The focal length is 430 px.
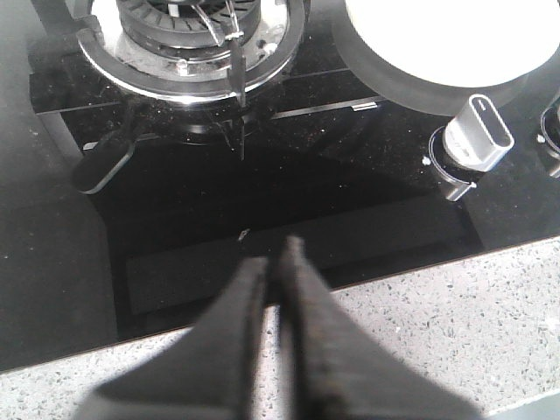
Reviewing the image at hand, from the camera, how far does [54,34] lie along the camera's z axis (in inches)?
12.15

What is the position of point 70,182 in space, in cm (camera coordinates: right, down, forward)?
(-13.3, -0.5, 27.3)

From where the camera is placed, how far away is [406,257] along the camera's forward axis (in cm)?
26.7

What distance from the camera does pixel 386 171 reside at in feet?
0.966

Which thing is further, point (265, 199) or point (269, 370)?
point (265, 199)

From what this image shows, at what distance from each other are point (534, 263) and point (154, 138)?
0.260 meters

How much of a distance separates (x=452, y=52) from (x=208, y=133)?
0.674ft

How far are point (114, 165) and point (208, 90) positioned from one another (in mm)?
83

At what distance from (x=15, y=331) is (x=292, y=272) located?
197mm

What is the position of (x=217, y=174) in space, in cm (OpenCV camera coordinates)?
(-4.2, -1.1, 28.4)

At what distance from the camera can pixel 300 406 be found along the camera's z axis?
6.9cm

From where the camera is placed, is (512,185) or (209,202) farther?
(512,185)

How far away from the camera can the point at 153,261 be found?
253 millimetres

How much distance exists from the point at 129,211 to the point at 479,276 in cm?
22.0

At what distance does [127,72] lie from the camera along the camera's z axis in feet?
1.001

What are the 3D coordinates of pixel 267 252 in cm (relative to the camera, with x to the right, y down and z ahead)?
(-0.8, 3.8, 26.2)

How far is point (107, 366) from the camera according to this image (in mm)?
227

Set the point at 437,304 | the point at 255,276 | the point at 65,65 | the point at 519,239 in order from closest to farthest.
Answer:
1. the point at 255,276
2. the point at 437,304
3. the point at 519,239
4. the point at 65,65

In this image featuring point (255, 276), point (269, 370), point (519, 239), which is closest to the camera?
point (255, 276)

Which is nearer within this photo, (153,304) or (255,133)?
(153,304)

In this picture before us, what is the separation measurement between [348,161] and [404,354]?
0.416ft

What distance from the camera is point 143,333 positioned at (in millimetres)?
235

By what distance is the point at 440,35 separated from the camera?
35.3cm
